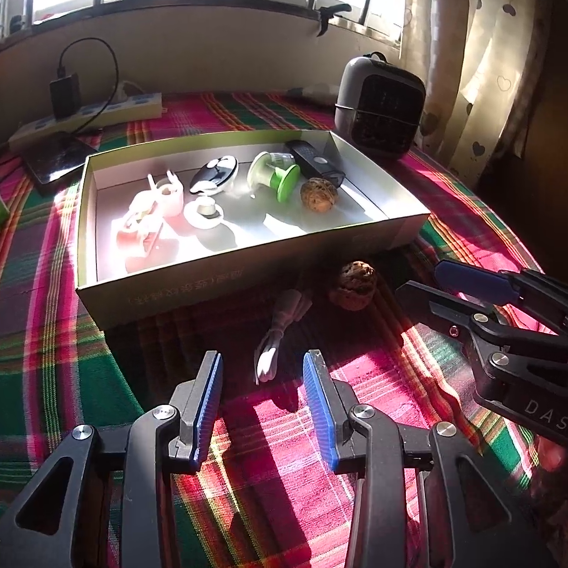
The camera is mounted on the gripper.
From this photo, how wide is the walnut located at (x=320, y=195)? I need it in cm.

2.9 cm.

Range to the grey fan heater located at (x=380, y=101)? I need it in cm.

25.7 cm.

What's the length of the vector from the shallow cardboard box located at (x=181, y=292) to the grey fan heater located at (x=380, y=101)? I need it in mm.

312 mm.

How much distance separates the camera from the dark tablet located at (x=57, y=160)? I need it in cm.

22.3 cm.

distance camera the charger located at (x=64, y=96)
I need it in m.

0.253 m.

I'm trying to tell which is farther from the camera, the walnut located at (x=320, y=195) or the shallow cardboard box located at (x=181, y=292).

The walnut.

